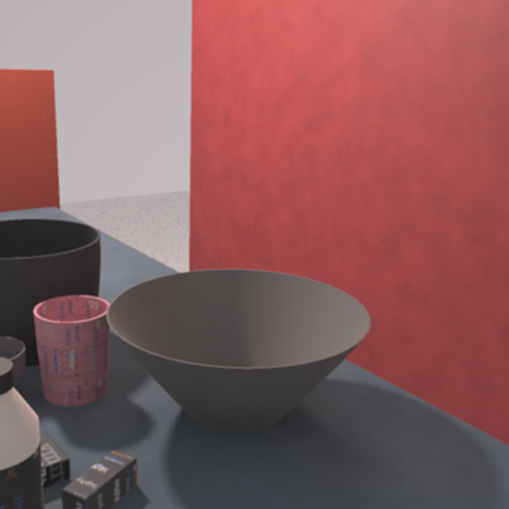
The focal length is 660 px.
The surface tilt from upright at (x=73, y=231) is 0°.
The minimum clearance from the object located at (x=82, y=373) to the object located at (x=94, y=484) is 0.116 metres.
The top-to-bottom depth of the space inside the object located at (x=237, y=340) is 0.095 metres.
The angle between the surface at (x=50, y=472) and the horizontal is 90°.
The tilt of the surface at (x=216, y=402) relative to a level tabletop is 54°.
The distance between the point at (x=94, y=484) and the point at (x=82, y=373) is 0.156 metres.
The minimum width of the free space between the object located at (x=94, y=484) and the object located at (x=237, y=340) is 0.064 metres.
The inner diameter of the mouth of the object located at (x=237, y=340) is 0.235 metres.
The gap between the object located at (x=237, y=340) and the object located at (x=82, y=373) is 0.011 metres.
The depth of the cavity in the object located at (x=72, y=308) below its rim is 0.081 metres.
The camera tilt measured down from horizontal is 17°.
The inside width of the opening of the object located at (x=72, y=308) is 0.065 metres.
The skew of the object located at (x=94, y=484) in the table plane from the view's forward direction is 27°.
